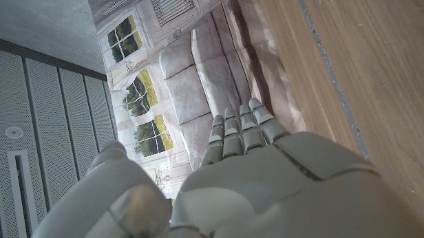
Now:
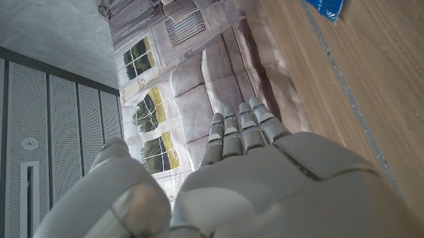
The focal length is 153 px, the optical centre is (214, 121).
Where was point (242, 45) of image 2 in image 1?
[232, 24]
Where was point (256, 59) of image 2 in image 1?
[246, 38]
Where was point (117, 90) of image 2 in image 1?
[102, 74]
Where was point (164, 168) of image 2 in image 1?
[158, 150]
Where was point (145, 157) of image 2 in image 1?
[139, 141]
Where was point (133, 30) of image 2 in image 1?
[116, 8]
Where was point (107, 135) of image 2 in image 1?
[96, 121]
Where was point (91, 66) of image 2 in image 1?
[71, 48]
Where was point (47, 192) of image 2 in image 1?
[39, 180]
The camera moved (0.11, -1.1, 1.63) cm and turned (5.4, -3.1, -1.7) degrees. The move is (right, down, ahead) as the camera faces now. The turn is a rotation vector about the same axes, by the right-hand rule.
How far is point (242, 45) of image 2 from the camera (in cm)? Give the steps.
Same point in image 1: (232, 24)
Lens distortion: small, but non-square pixels can throw off triangulation
Depth by eye ~ 60.6 cm
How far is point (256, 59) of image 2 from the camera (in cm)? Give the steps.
Same point in image 1: (246, 38)
Lens distortion: small, but non-square pixels can throw off triangulation
Depth by eye ~ 59.6 cm
